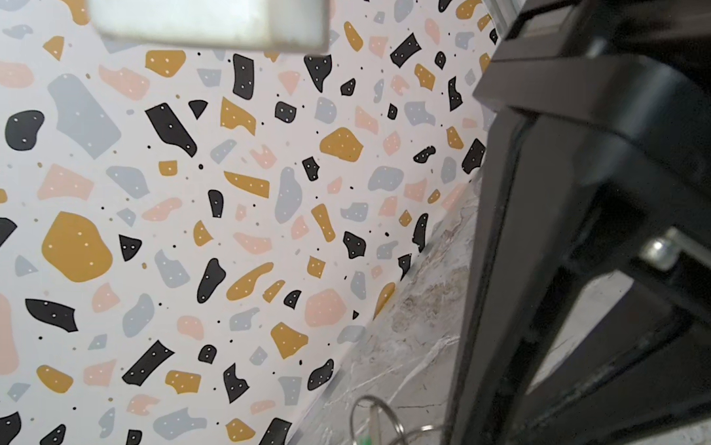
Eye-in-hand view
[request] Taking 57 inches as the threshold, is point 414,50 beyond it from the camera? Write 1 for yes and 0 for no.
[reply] 0
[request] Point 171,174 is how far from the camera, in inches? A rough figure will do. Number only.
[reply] 19
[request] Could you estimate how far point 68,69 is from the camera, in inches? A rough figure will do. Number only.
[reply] 17
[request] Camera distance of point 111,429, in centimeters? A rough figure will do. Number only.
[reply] 47
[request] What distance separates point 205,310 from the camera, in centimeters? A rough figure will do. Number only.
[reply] 52
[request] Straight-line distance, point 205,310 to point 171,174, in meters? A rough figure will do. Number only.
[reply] 0.15
